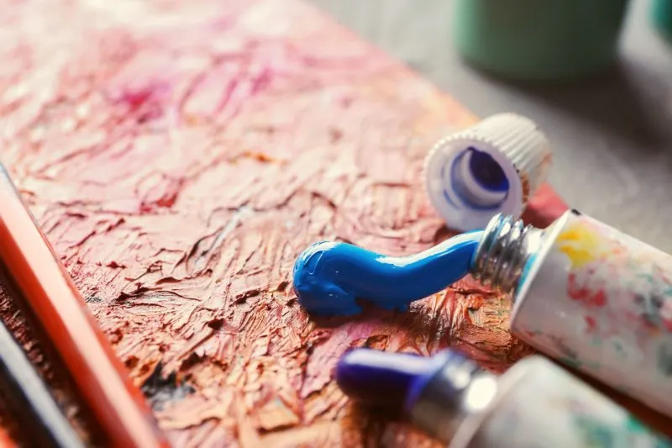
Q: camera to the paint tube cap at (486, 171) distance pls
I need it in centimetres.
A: 15.4 cm.
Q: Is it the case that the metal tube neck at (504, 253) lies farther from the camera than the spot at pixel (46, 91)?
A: Nope.
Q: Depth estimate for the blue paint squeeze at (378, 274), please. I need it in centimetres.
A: 13.5 cm.
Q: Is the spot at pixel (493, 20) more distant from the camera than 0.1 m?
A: Yep.
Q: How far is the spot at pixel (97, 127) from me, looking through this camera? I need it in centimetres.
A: 17.6 cm.
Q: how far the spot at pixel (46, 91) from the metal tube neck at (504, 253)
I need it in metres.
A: 0.094 m.
